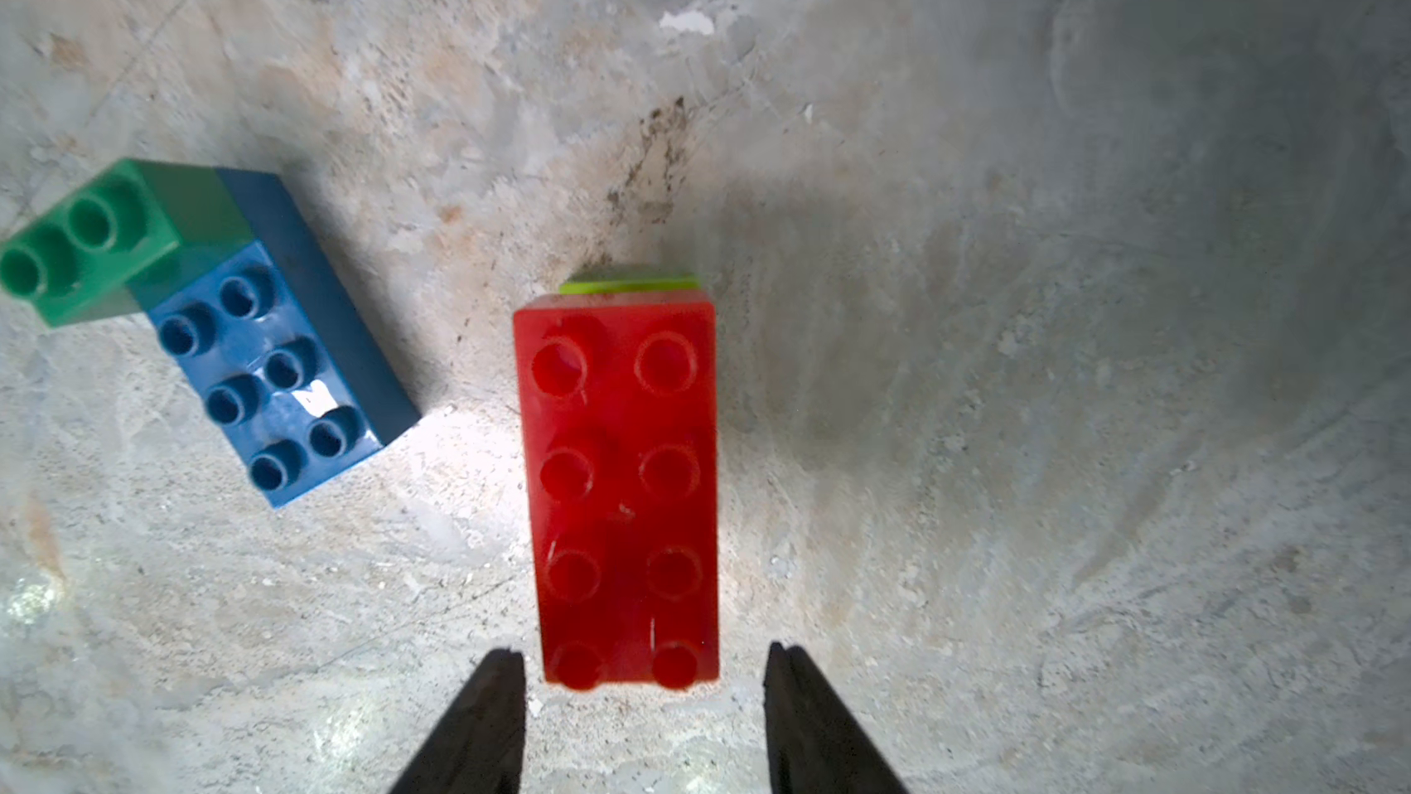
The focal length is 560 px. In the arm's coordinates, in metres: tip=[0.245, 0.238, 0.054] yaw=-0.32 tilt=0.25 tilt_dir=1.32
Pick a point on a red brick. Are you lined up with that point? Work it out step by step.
Red brick: pixel (620, 497)
Where the gripper would land: (633, 652)
Offset right in the picture ≈ -0.002 m
Offset up in the picture ≈ 0.028 m
Picture right, in the arm's axes = (cos(yaw), sin(yaw)) = (cos(-0.32), sin(-0.32)) = (0.949, -0.315)
Picture up, in the arm's axes = (-sin(yaw), cos(yaw)) = (0.315, 0.949)
Move = offset right × picture right + offset up × picture up = -0.002 × (0.949, -0.315) + 0.028 × (0.315, 0.949) = (0.007, 0.027) m
Target = tip + move = (0.245, 0.238) + (0.007, 0.027) = (0.252, 0.265) m
Length of the move = √(0.007² + 0.027²) = 0.028 m
Lined up (within 0.02 m)? 0.028 ≥ 0.02, so no
